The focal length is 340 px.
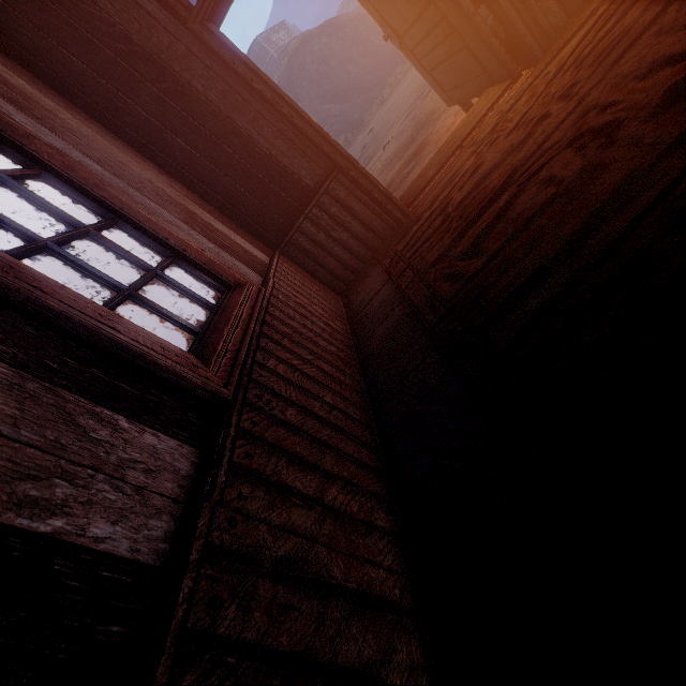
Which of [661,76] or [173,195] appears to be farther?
[173,195]

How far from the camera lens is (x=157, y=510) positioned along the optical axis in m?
0.87

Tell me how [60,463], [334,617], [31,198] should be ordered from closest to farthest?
[60,463] → [334,617] → [31,198]

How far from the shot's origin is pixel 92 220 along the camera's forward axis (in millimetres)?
1862

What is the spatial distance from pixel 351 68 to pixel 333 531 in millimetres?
37007

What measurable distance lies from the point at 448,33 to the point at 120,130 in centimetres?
308

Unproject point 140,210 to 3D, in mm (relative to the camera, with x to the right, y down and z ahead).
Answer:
(-1142, -748, 1938)

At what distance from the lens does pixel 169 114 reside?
287 centimetres

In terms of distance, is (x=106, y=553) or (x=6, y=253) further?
(x=6, y=253)

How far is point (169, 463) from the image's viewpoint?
3.26 ft

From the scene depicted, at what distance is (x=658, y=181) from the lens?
4.23 ft

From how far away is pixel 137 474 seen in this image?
908 mm

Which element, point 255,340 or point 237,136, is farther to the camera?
point 237,136

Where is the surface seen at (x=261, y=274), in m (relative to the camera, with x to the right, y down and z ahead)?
(-0.65, -0.54, 2.72)

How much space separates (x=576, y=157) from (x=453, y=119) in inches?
276

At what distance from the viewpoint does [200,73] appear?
2768mm

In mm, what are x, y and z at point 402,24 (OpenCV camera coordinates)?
(634, -3399, 3656)

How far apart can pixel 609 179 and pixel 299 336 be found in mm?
1742

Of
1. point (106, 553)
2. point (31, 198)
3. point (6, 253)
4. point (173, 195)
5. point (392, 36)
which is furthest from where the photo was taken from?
point (392, 36)

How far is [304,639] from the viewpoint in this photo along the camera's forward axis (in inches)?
32.9

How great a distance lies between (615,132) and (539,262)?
0.75 meters

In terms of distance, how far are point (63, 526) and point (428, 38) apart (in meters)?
4.72

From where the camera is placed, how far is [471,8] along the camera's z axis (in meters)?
2.82
